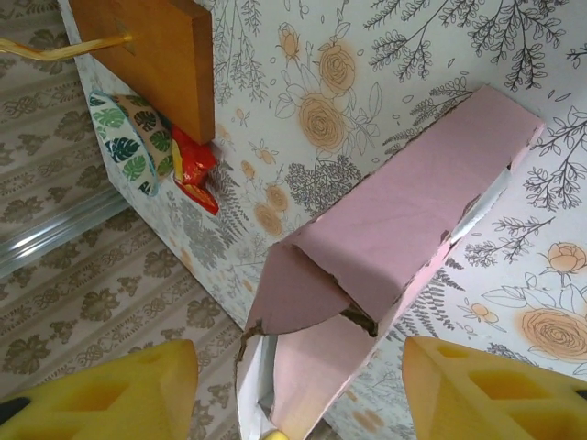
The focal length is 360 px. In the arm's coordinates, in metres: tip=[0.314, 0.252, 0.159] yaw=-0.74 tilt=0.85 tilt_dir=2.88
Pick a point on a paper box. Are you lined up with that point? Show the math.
Paper box: at (341, 279)
Going straight down, the gripper lands at: (336, 320)
Offset right in the picture ~ -0.004 m
Offset up in the picture ~ 0.010 m
Picture right, in the arm's axes = (cos(yaw), sin(yaw)) = (cos(-0.74), sin(-0.74)) = (0.738, -0.674)
Picture up, in the arm's axes = (-sin(yaw), cos(yaw)) = (0.674, 0.738)
Move = offset right * picture right + offset up * picture up = -0.004 * (0.738, -0.674) + 0.010 * (0.674, 0.738) = (0.004, 0.010) m
Goal = tip + move = (0.314, 0.252) + (0.004, 0.010) = (0.318, 0.262) m
Distance to move = sqrt(0.004**2 + 0.010**2) = 0.011 m
Lined up (within 0.02 m)? 0.011 < 0.02, so yes
